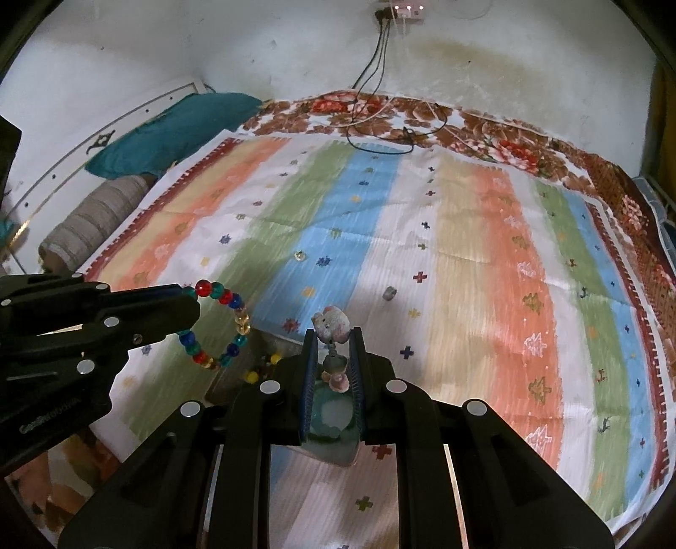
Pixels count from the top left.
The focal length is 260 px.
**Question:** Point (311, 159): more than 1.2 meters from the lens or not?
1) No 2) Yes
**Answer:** 1) No

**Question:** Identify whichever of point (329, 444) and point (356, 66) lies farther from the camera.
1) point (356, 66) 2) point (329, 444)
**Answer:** 1) point (356, 66)

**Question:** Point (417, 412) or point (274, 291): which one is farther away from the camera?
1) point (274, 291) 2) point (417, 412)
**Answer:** 1) point (274, 291)

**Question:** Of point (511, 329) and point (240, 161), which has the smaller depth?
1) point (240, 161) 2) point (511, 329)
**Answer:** 2) point (511, 329)

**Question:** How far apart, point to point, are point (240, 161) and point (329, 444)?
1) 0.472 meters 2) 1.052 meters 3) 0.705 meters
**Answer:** 3) 0.705 meters

